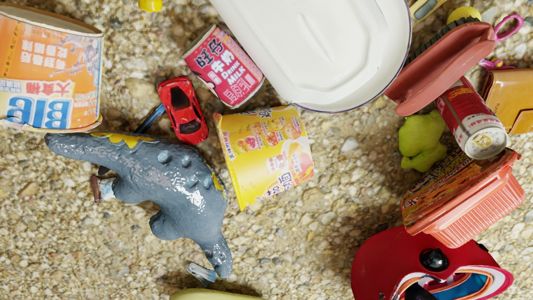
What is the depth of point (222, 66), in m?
0.462
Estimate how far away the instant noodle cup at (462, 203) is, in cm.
53.7
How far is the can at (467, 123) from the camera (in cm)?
50.5
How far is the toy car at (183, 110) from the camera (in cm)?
53.7
